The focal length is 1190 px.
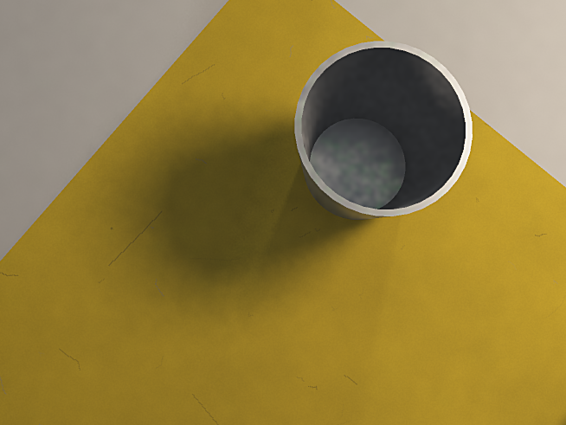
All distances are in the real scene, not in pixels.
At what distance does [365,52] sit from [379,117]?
79 millimetres

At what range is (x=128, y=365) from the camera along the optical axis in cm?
59.4

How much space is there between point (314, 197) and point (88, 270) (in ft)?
0.393

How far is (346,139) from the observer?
2.018ft

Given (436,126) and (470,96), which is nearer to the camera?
(436,126)

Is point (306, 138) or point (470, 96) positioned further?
point (470, 96)

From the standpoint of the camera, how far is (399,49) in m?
0.534

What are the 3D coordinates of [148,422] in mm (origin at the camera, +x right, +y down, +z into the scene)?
(-67, 104, 590)

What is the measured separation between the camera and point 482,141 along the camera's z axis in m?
0.624

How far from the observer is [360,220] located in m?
0.613

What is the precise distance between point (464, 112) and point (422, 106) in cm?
4.2

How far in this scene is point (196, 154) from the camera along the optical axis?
2.009ft

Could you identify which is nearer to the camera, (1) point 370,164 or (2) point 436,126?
(2) point 436,126

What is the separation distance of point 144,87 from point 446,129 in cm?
16.2

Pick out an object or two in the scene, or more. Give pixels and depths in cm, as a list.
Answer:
- cup [382, 131]: 61.7 cm

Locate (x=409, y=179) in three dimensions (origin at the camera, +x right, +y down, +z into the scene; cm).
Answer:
(6.4, -1.7, 60.2)

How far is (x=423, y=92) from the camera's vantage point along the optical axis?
0.559m

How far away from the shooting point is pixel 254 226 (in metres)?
0.609
